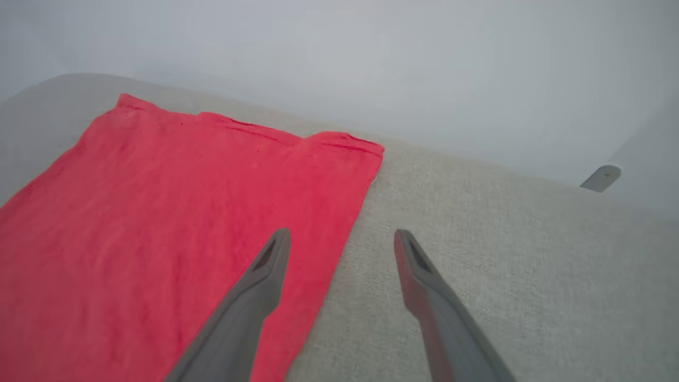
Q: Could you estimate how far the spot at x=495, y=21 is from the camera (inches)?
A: about 12.2 in
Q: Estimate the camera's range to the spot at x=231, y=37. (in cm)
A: about 45.4 cm
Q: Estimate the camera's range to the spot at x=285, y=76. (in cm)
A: about 47.7 cm
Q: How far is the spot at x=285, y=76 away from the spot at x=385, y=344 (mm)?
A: about 451 mm
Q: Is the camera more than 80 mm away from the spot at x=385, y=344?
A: yes
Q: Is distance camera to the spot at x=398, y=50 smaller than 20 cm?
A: no
